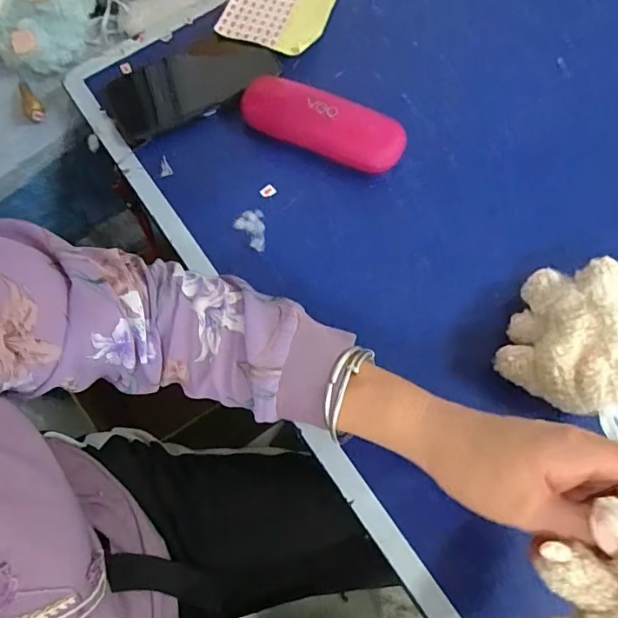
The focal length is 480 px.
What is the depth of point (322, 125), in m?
0.420
